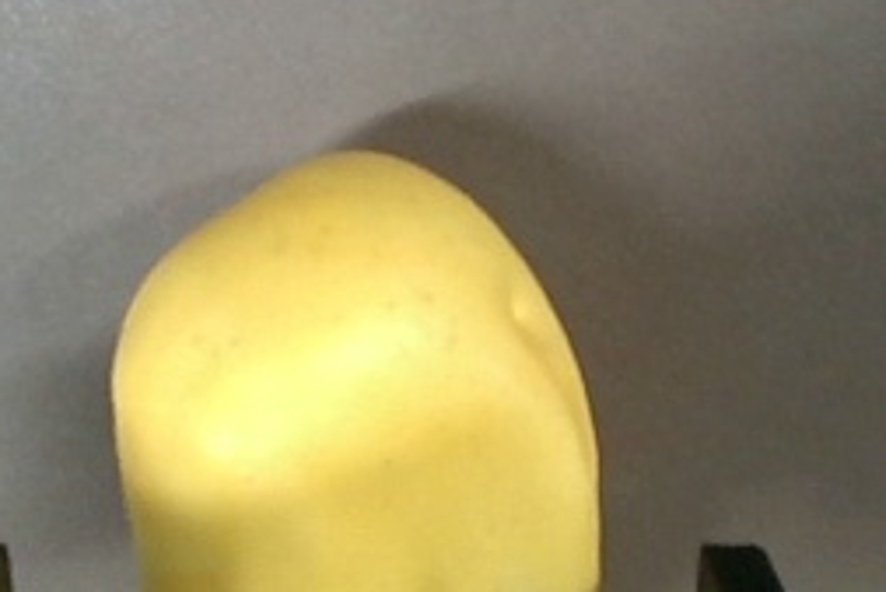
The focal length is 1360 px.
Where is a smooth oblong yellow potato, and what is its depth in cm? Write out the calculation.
Position in the image: (348, 394)
Edges: (142, 582), (595, 534)
Apparent span = √((595 - 142)² + (582 - 534)²) = 456 px
Real span ≈ 4.7 cm
Distance from the camera = focal length × real span / apparent span = 1360 × 4.7 / 456 = 14.0 cm
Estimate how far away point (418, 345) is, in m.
0.13
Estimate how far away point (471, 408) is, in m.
0.14
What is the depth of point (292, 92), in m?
0.17
